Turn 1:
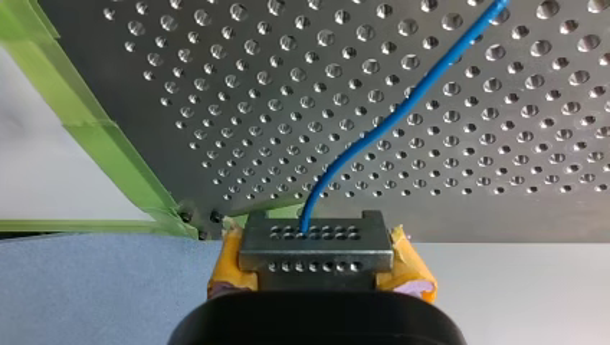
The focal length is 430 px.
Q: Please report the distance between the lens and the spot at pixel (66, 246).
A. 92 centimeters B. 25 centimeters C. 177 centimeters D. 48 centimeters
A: D
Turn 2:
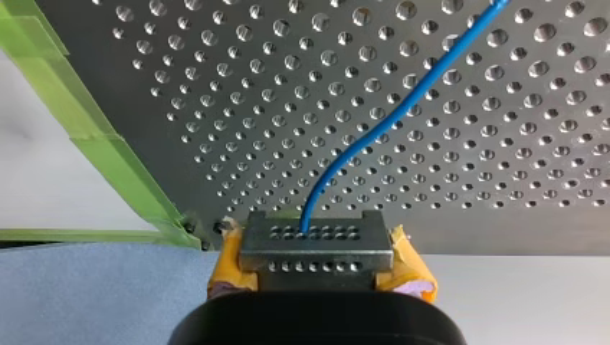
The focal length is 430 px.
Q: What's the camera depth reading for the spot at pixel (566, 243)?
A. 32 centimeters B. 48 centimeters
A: A
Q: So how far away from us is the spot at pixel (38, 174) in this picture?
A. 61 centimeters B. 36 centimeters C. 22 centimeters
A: B
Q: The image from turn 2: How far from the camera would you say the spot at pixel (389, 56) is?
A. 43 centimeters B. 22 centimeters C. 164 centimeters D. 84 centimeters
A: B
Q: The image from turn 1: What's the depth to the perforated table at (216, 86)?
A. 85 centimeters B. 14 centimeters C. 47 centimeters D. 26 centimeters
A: D
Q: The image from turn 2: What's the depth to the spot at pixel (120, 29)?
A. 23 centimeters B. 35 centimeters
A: A
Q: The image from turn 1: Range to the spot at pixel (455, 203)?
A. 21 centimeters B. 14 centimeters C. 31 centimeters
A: C
